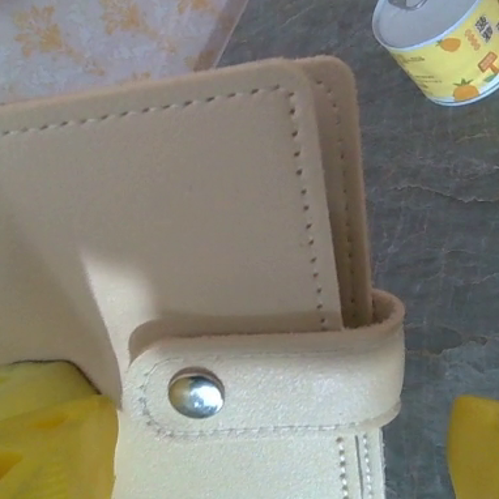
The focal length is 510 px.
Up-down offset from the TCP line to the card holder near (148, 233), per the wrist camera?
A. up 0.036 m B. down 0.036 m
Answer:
A.
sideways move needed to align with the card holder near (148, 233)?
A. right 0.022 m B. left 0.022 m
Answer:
B.
